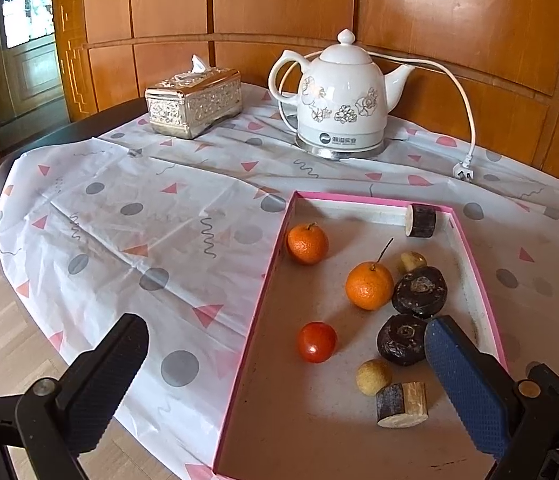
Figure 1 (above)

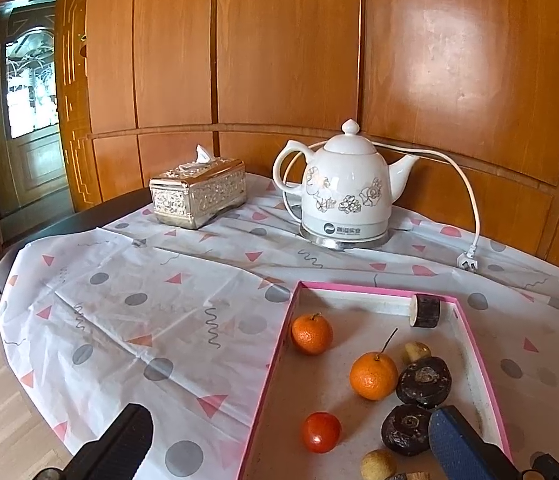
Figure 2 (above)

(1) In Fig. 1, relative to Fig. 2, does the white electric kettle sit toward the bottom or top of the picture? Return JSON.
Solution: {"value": "top"}
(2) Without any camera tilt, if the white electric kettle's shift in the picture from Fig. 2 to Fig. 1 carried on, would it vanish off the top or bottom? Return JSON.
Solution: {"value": "top"}
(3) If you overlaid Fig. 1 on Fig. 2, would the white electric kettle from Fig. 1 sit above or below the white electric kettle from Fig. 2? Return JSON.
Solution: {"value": "above"}
